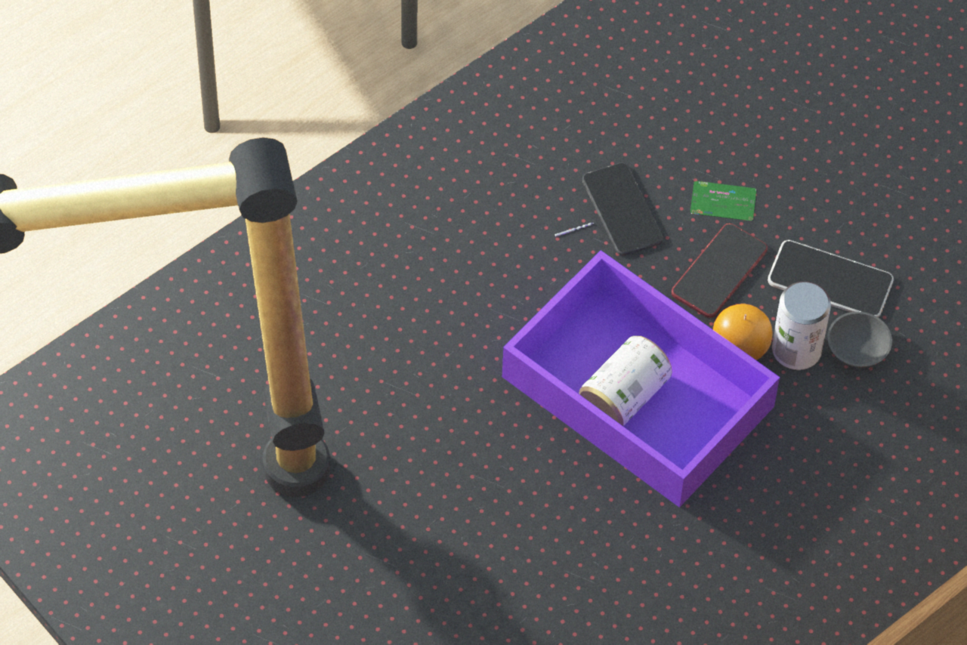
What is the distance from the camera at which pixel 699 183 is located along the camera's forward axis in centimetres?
452.5

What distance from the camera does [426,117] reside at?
4.576 meters

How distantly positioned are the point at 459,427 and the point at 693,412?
0.308 metres

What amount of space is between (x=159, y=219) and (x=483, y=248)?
46.09 inches

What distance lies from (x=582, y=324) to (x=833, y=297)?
34.0 centimetres

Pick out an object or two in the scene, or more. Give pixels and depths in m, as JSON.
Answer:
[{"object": "can", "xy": [801, 325], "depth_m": 4.272}, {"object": "phone", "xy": [622, 208], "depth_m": 4.491}]

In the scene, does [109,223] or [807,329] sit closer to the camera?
[807,329]

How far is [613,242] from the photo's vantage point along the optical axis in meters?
4.462

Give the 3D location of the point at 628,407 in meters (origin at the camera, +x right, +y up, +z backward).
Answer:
(0.187, -0.110, -4.266)

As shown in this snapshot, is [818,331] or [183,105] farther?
[183,105]

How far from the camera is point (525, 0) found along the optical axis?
5.758 m

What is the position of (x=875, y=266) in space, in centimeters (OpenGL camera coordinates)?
(53.1, 7.5, -445.8)

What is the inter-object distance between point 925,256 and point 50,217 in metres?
1.289

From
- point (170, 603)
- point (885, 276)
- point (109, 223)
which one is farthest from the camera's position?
point (109, 223)

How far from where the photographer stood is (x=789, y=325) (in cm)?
428.3

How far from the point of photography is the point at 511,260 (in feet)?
14.608

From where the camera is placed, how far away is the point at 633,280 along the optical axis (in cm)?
435.0

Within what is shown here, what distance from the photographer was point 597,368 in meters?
4.361
